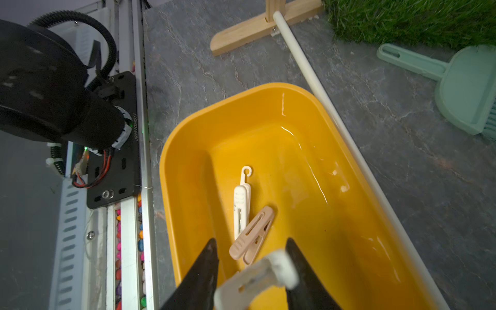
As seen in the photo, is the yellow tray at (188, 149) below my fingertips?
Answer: No
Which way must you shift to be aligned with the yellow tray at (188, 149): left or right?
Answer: Left
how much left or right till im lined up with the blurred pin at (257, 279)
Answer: 0.004 metres to the right
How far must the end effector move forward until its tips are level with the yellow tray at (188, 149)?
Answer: 0.110 metres
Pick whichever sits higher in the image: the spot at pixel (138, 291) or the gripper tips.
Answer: The gripper tips
